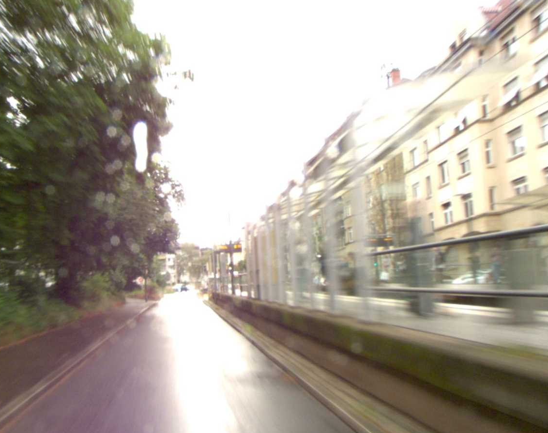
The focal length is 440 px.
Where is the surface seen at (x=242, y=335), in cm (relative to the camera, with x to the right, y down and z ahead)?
(-100, 348, 1274)

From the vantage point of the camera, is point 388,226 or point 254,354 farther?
point 388,226

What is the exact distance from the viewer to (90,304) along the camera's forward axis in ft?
70.9

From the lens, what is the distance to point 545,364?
3.96 m

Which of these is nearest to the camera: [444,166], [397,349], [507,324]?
[507,324]

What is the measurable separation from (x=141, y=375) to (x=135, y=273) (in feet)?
141

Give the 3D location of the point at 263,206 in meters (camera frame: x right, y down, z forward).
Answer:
(-0.43, -0.24, 12.11)

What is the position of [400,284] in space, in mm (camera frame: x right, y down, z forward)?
(1565, 935, 6375)

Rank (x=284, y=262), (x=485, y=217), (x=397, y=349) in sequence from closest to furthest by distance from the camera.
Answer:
(x=397, y=349)
(x=284, y=262)
(x=485, y=217)

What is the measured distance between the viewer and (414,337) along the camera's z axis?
591 cm

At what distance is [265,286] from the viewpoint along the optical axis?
1295cm

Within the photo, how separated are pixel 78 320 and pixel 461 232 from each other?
31.0 meters

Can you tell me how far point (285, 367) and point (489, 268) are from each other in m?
4.96

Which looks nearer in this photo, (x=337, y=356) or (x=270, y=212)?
(x=337, y=356)

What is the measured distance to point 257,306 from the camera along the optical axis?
506 inches

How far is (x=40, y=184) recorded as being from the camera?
10.7 meters

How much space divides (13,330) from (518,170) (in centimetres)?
3324

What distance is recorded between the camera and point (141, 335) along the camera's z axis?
42.9 ft

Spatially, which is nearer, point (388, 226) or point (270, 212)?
point (270, 212)

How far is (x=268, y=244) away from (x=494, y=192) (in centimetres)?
2897

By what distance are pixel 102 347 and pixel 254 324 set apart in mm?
5028

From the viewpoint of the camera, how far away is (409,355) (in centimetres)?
449

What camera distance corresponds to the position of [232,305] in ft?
60.5
